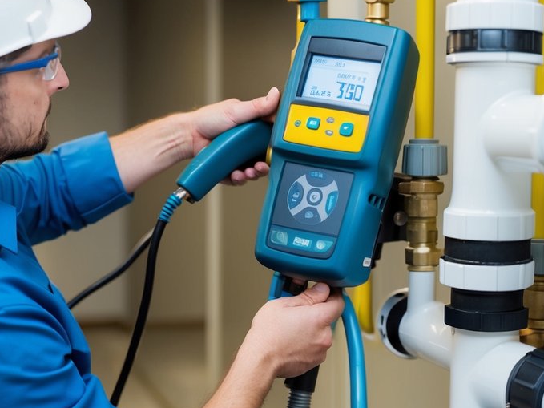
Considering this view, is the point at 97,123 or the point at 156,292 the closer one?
the point at 156,292

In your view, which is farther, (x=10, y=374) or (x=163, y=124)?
(x=163, y=124)

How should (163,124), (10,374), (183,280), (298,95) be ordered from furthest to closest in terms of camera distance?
(183,280) → (163,124) → (298,95) → (10,374)

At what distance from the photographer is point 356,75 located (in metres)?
0.85

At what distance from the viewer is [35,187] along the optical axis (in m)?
1.14

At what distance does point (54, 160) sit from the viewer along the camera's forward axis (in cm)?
116

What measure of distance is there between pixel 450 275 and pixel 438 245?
235 millimetres

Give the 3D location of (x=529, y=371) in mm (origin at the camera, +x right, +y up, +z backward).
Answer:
(200, -130, -684)

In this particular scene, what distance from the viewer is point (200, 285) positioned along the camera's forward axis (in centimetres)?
212

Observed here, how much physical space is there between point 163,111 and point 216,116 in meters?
1.46

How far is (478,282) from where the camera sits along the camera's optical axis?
2.37 ft

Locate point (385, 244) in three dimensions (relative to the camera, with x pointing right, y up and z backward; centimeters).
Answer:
(15, -5, -116)

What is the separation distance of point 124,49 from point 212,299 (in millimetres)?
1412

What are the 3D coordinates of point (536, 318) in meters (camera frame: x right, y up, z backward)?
(0.25, -0.11, -0.82)

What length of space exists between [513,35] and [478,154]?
0.10 meters

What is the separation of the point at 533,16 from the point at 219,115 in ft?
1.64

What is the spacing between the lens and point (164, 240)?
2447mm

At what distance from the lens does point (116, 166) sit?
117 cm

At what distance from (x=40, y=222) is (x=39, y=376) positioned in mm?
482

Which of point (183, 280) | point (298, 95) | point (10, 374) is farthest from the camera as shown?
point (183, 280)

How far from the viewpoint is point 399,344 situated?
0.96 m

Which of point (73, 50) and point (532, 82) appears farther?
point (73, 50)

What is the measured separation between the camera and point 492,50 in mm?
698
